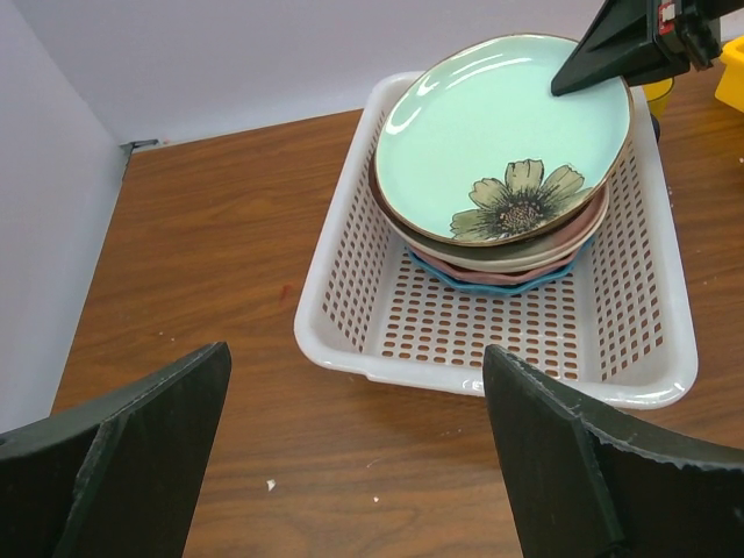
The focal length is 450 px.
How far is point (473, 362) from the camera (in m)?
0.400
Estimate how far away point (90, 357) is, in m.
0.462
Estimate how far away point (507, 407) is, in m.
0.122
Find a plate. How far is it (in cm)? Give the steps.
Pixel: (486, 159)
Edges: (427, 235), (574, 47)
Size in the image = sqrt((574 - 427)^2 + (235 - 47)^2) = 239 px
True size: about 19.0 cm
Distance from the camera = focal length * true size / size in the image = 450 * 19.0 / 239 = 35.8 cm
